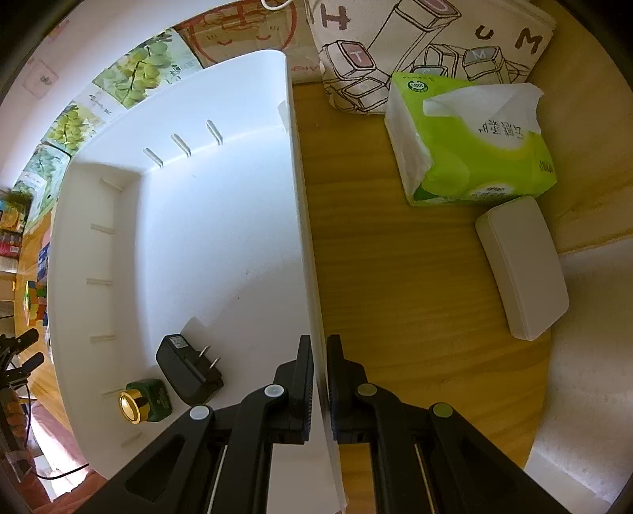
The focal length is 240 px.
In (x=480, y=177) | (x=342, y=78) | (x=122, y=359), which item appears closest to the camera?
(x=480, y=177)

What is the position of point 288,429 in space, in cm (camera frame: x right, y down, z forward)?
(-1.0, 4.6, 6.4)

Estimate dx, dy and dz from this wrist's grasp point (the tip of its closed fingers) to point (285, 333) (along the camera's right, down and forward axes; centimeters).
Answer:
(-2.7, 0.2, 4.4)

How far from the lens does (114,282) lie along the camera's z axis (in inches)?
7.63

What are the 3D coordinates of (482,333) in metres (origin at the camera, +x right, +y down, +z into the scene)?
(0.133, 0.045, 0.165)

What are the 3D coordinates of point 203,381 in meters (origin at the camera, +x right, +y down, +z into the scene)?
(-0.085, 0.074, 0.152)

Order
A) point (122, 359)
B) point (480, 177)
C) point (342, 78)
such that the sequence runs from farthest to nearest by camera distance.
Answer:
point (122, 359)
point (342, 78)
point (480, 177)

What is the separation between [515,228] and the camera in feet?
0.47

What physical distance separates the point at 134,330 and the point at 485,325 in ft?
1.05

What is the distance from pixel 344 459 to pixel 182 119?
0.32m

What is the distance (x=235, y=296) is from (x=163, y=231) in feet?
0.34

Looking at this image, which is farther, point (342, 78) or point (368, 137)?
point (368, 137)

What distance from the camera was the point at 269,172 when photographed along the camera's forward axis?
18.7 cm

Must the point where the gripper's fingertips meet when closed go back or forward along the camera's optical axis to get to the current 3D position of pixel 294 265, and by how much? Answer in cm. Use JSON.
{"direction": "forward", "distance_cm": 4.9}

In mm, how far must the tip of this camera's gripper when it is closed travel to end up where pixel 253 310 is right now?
71

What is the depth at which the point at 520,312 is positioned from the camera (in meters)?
0.14

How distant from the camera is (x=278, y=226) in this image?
0.18 m

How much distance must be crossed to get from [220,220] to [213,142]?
0.284ft

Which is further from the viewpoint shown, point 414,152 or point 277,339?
point 277,339

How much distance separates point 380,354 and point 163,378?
0.634ft

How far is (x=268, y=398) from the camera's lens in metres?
0.07

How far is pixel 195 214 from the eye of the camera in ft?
0.62

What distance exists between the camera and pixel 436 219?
0.18 m

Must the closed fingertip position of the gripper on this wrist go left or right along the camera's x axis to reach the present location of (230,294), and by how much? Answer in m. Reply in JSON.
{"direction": "left", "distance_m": 0.071}

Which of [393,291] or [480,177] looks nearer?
[480,177]

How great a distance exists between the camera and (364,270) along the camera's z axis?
0.586ft

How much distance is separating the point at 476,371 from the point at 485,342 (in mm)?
25
